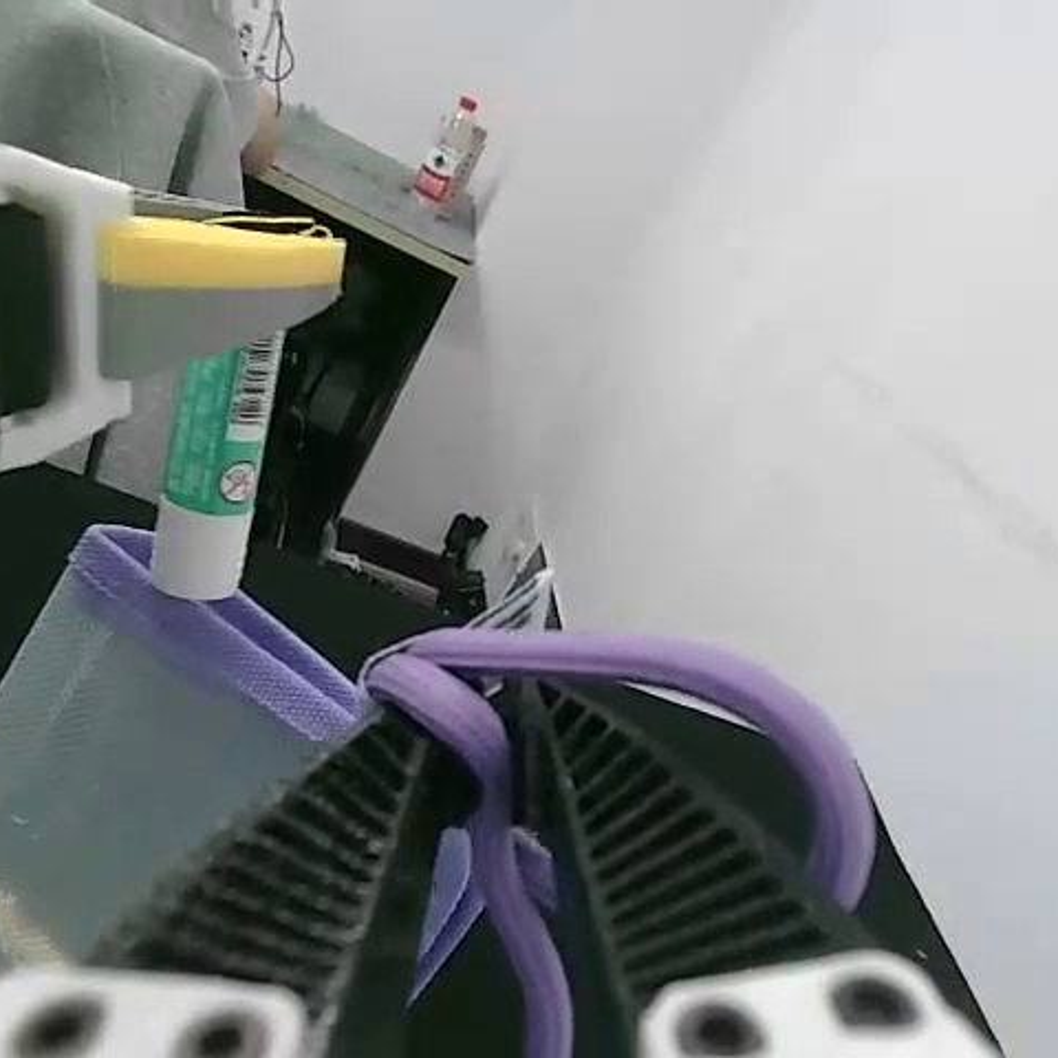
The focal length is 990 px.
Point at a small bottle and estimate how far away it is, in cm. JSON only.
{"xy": [439, 166], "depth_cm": 173.9}
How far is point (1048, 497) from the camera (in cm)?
72.7
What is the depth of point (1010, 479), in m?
0.766
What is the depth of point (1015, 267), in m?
0.857
